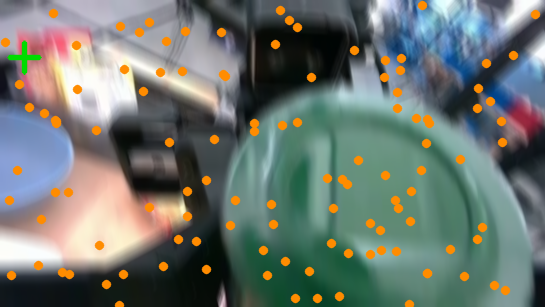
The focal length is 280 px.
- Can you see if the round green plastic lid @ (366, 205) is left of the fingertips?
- No
